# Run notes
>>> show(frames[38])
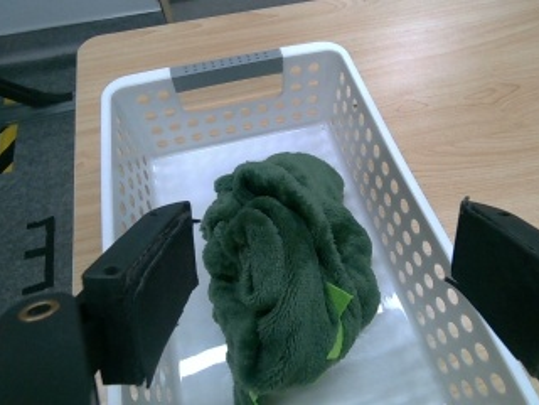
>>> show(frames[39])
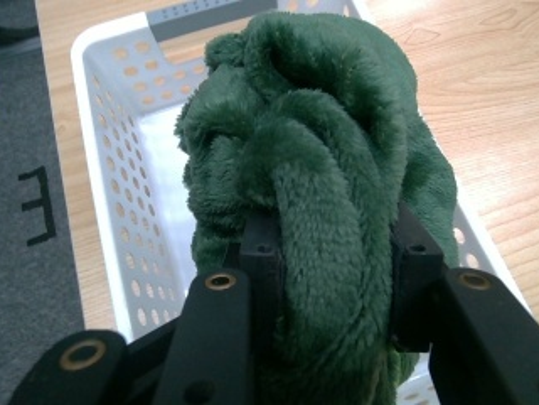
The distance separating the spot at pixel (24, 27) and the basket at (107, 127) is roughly 1152 mm.
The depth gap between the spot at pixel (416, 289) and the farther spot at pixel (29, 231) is 833 mm.
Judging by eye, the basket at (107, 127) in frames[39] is 216 mm from the camera.
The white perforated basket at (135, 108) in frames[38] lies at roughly 265 mm from the camera.
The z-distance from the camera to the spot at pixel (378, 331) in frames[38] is 232 mm.
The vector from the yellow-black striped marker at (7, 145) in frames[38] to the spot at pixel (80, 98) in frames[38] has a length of 965 mm.
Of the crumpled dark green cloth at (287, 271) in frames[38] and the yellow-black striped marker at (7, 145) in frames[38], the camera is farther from the yellow-black striped marker.
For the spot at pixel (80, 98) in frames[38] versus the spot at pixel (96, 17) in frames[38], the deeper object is the spot at pixel (96, 17) in frames[38].
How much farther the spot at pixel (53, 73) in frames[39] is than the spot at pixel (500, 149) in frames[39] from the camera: 43 mm.
